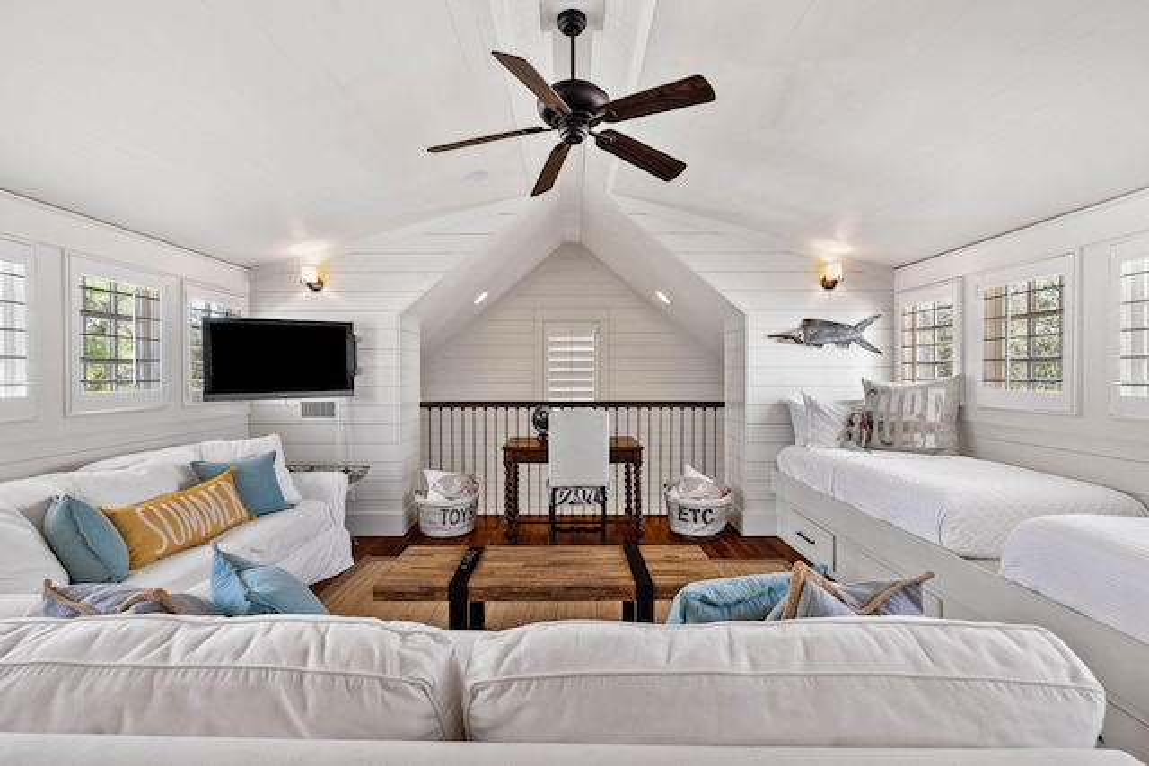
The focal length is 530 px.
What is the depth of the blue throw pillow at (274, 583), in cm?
126.0
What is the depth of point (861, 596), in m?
1.160
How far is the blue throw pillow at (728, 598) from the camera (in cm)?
126.4
